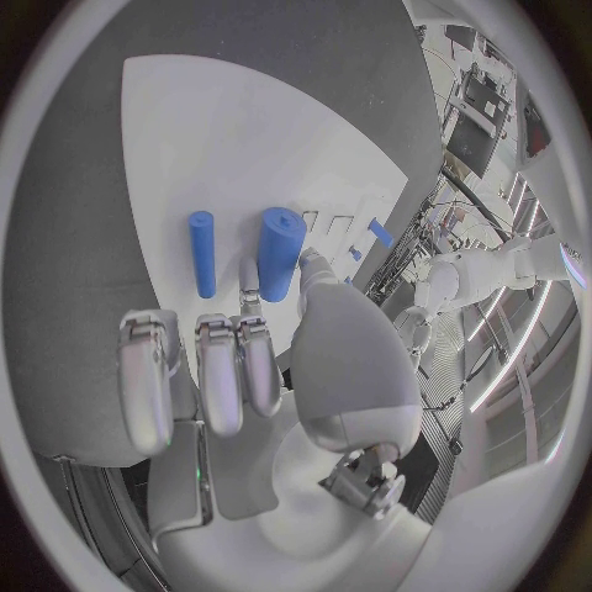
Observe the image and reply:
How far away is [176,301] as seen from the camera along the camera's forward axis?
0.11 metres

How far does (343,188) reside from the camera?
0.15 meters

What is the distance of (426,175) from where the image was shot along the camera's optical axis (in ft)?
1.05

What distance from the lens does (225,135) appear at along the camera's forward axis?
6.9 cm

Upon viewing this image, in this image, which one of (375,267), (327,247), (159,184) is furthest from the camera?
(375,267)

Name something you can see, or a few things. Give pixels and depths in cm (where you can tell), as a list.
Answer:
- thin blue cylinder [202, 253]: 8.9 cm
- thick blue cylinder [280, 253]
- board [210, 137]: 6.5 cm

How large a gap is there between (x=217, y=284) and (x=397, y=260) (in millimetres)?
769

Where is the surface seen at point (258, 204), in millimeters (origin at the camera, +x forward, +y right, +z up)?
(111, -23, 52)

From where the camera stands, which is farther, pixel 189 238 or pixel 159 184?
pixel 189 238

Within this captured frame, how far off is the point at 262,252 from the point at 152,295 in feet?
0.30

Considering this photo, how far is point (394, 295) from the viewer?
35.50 inches

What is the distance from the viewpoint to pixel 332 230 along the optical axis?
188 millimetres

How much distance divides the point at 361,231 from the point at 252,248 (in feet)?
0.62

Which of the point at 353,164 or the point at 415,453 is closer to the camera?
the point at 353,164

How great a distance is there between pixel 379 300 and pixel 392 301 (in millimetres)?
115

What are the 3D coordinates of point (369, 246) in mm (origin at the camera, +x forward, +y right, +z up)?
(325, 168, 84)

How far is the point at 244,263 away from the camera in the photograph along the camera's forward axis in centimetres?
12.7

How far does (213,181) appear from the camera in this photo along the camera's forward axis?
8.2 centimetres
